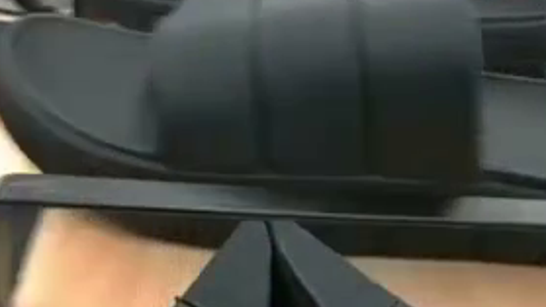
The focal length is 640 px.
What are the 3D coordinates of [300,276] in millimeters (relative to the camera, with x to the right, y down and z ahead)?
(3, 16, 82)

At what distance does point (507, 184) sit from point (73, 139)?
111 mm

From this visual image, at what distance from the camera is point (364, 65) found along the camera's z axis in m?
0.149

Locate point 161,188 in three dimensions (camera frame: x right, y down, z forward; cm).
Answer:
(-2.6, 0.8, 14.6)

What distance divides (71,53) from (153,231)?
77 millimetres

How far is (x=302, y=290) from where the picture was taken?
8.0 cm

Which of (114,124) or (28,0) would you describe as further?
(28,0)

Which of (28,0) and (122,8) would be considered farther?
(28,0)

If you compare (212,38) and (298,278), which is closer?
(298,278)

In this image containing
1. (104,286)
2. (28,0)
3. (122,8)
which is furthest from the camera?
(28,0)

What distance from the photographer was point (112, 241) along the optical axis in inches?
6.33

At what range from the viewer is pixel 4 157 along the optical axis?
496mm

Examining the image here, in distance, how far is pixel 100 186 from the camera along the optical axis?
138 millimetres

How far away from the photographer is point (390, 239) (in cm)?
16.5

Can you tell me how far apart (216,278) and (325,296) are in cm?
1.4

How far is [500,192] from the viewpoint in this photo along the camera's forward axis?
0.163 meters

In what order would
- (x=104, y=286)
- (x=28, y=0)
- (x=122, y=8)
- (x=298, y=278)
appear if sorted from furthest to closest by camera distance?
(x=28, y=0), (x=122, y=8), (x=104, y=286), (x=298, y=278)

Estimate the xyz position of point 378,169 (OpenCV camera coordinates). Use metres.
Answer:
(0.025, 0.004, 0.159)

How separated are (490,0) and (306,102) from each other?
0.820ft

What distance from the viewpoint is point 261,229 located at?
10.0 cm

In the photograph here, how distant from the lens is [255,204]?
15.2 cm

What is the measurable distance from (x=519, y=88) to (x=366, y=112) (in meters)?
0.102

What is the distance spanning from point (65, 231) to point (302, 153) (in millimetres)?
64
